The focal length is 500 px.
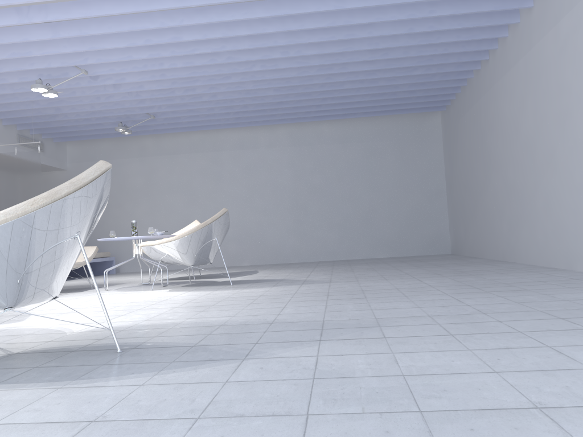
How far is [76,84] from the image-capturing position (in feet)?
20.4

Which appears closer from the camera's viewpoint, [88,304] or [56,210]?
[56,210]

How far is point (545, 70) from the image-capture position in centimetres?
458

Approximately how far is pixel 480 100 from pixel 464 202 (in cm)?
176

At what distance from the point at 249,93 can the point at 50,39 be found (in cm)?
269

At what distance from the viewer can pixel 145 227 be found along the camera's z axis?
371 inches

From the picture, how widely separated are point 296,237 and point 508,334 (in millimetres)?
7347

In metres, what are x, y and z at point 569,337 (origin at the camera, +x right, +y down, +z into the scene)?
(0.96, 0.41, 1.75)

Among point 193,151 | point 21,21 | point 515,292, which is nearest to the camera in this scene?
point 515,292

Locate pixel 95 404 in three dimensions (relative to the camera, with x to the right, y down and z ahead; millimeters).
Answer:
(-505, 482, 1304)

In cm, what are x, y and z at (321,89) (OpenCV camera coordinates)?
(42, -180, 701)

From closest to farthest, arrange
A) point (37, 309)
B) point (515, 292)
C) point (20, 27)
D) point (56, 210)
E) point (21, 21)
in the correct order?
point (56, 210), point (515, 292), point (37, 309), point (21, 21), point (20, 27)

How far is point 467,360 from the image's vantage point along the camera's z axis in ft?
5.00

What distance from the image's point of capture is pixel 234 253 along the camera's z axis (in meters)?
9.26

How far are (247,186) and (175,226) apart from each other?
60.5 inches

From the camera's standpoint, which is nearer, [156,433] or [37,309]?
[156,433]

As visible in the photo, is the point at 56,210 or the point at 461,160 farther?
the point at 461,160

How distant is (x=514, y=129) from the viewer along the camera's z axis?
542cm

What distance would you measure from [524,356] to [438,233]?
301 inches

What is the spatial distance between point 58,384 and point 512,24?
215 inches

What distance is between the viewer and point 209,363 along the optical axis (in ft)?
5.55

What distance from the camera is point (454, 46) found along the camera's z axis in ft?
19.1

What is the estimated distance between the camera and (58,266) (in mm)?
1969
